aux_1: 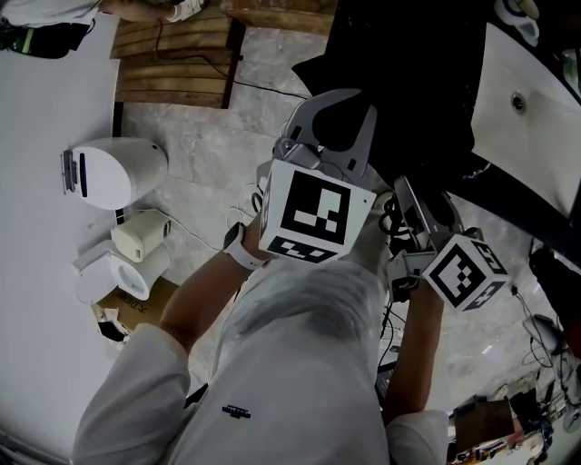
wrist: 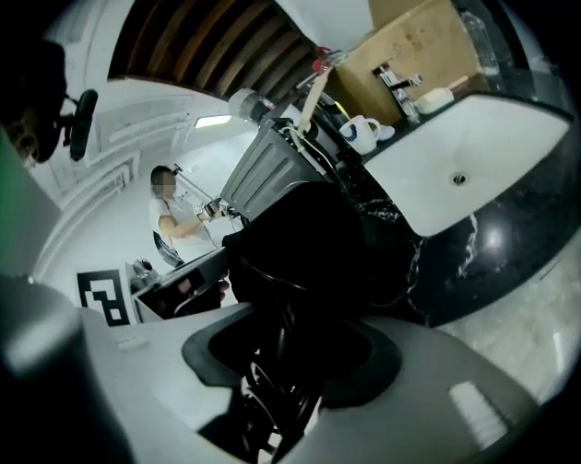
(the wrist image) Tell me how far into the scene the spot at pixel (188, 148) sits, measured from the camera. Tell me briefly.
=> Somewhere near 211.9 centimeters.
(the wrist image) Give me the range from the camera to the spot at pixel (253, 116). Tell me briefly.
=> 122.6 centimeters, roughly.
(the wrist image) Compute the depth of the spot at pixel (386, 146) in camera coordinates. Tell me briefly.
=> It's about 29.5 centimeters away.
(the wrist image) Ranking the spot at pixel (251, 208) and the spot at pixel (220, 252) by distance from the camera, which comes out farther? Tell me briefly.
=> It's the spot at pixel (251, 208).
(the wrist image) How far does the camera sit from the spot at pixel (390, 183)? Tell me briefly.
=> Looks like 21.9 centimeters.
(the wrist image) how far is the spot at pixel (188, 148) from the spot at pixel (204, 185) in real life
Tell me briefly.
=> Close to 97.8 centimeters.
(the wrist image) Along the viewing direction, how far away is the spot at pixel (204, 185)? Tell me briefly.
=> The camera is 211.9 centimeters from the spot at pixel (204, 185).
